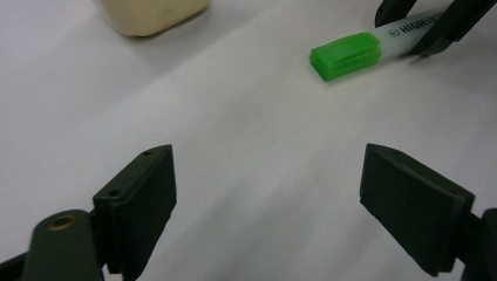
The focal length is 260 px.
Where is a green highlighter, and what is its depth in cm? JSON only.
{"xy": [362, 49], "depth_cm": 17.1}
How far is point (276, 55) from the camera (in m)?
0.192
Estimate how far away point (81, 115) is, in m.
0.169
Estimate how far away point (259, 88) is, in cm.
17.7
